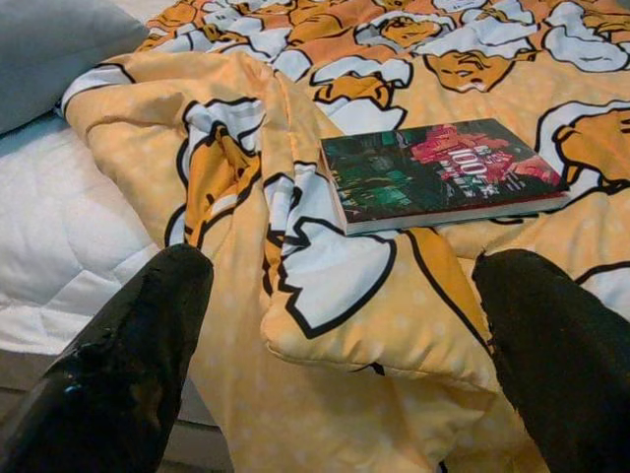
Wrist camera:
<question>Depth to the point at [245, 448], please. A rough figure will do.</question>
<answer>34cm.</answer>
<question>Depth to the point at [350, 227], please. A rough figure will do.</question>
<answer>32cm.</answer>
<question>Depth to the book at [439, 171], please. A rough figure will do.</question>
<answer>36cm.</answer>
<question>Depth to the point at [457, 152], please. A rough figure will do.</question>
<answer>39cm.</answer>
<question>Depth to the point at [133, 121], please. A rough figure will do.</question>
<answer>40cm.</answer>
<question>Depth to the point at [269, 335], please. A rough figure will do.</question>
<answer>24cm.</answer>
